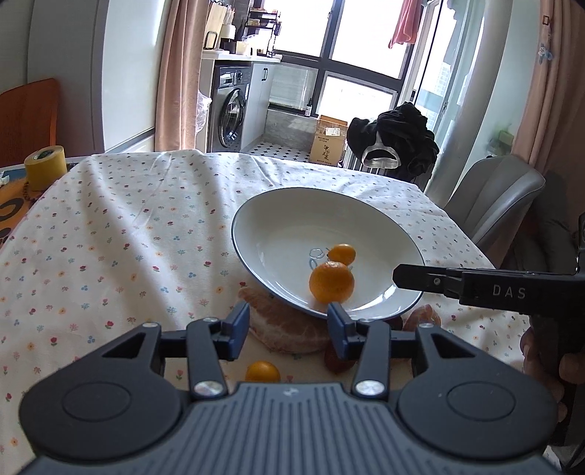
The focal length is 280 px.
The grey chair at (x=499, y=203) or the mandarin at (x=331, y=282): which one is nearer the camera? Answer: the mandarin
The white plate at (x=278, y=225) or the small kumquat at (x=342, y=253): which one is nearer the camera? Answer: the small kumquat
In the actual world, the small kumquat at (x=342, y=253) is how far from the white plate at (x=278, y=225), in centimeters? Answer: 8.7 cm
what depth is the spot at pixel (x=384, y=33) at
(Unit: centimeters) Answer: 200.8 cm
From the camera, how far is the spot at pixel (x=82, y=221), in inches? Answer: 10.5 in
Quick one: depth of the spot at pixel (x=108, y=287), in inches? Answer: 8.2 in
